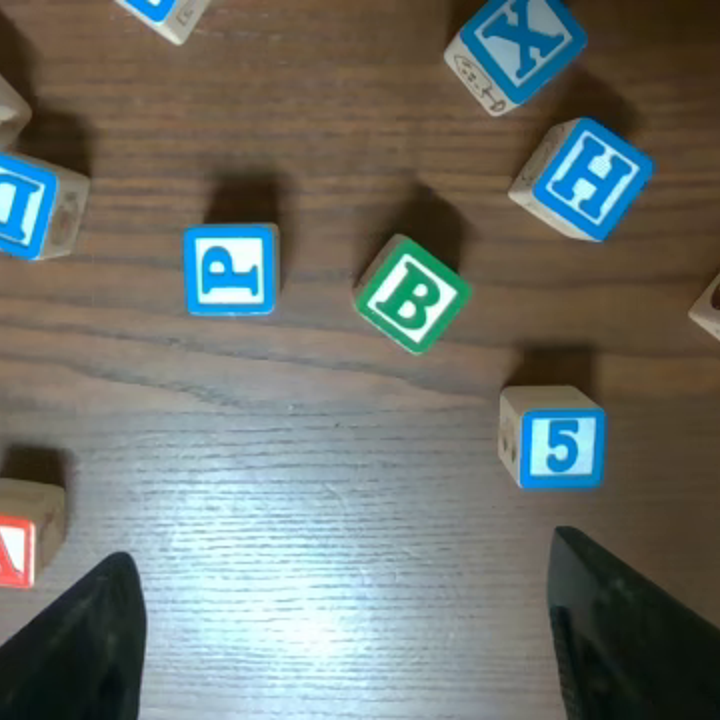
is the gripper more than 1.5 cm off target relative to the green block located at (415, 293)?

yes

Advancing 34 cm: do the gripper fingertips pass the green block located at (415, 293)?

yes

